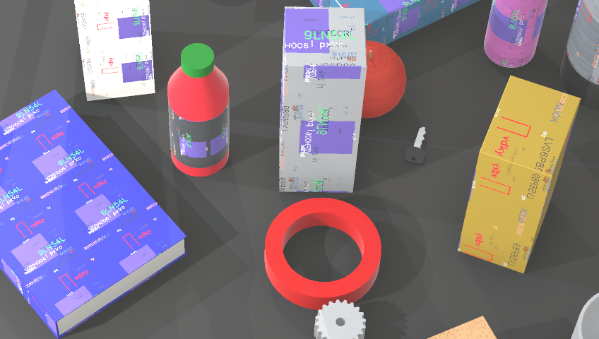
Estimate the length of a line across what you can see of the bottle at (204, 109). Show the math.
True size: about 5.5 cm
Opposite edges: (169, 109), (228, 109)
Size in the image = 228 - 169 = 59 px
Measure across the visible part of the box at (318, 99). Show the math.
True size: about 7.3 cm
Opposite edges: (281, 98), (362, 101)
Size in the image = sqrt((362 - 281)^2 + (101 - 98)^2) = 81 px
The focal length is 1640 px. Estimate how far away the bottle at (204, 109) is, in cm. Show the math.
Depth = focal length * true size / size in the image = 1640 * 5.5 / 59 = 152.9 cm
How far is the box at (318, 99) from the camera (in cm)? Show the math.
Depth = focal length * true size / size in the image = 1640 * 7.3 / 81 = 147.8 cm
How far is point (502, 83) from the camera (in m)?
1.672
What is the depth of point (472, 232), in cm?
152.3
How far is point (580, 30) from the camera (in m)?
1.593
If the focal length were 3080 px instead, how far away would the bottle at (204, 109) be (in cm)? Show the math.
Depth = focal length * true size / size in the image = 3080 * 5.5 / 59 = 287.1 cm
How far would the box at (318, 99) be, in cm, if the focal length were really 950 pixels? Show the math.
Depth = focal length * true size / size in the image = 950 * 7.3 / 81 = 85.6 cm
